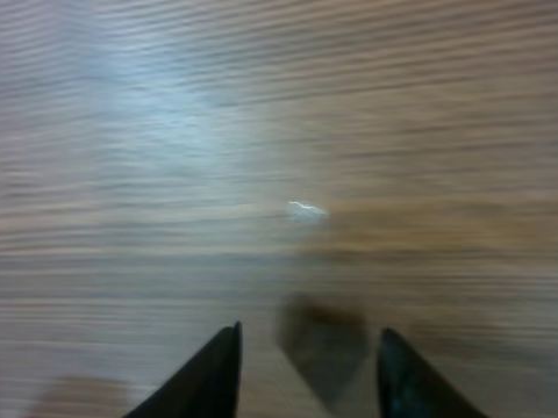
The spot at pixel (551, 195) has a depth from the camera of 8.5 cm.
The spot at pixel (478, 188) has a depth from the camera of 8.9 cm.
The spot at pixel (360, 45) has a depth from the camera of 9.4 cm.
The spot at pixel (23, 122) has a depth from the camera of 13.0 cm.
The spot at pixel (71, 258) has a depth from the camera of 13.2 cm.
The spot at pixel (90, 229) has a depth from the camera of 12.8 cm.
